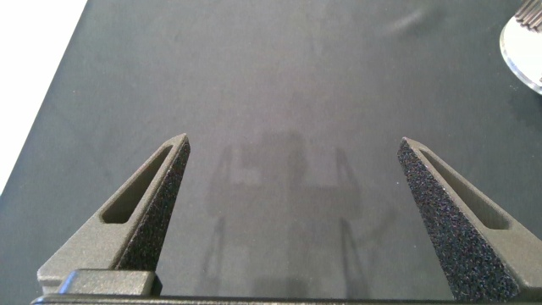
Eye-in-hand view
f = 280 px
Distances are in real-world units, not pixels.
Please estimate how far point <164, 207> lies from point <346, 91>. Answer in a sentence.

Measured in 3D, the distance from point <164, 207> to point <346, 91> is 24.6 cm.

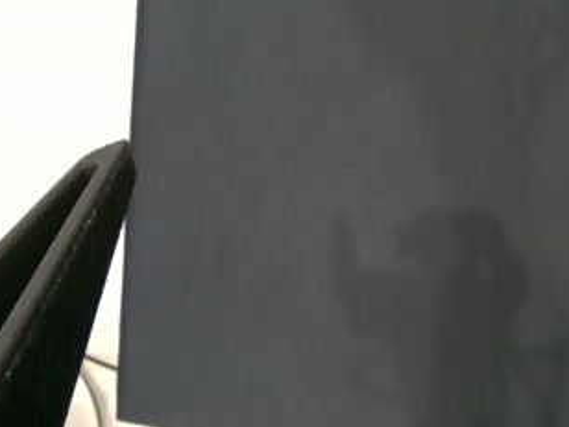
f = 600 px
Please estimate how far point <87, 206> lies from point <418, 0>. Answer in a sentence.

Measured in 3D, the distance from point <87, 206> to point <418, 0> is 36.8 cm.

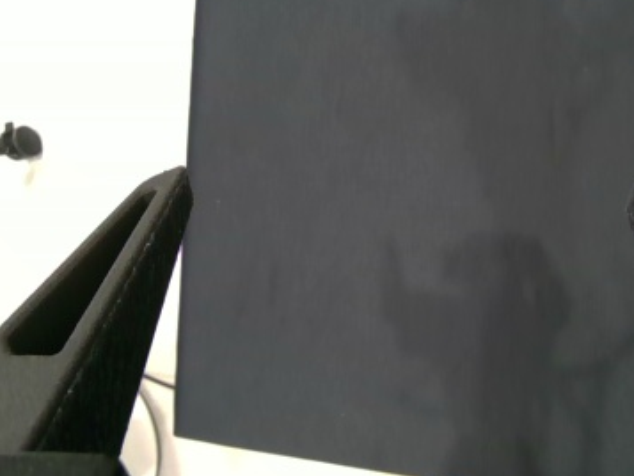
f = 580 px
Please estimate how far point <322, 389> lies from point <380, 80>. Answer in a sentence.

Measured in 3D, the distance from point <322, 389> to point <380, 80> is 24.3 cm.

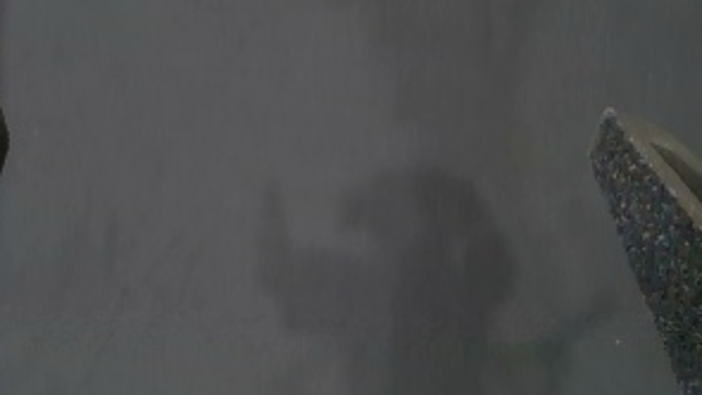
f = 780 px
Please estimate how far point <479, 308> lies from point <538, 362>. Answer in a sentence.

Measured in 3D, the distance from point <479, 308> to point <538, 362> is 4.1 cm.

